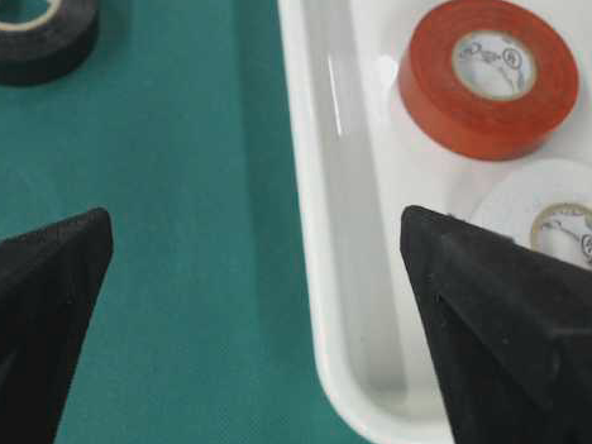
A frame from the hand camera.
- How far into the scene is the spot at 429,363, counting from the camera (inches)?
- 12.0 inches from the camera.
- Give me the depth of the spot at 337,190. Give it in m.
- The camera is 0.327 metres from the spot at 337,190.
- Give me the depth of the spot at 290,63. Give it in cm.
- The camera is 30.6 centimetres from the spot at 290,63.
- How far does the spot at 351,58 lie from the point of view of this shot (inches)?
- Somewhere near 14.1 inches.
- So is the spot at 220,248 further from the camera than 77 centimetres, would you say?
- No.
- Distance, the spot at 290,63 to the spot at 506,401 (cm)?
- They're about 20.4 centimetres apart.
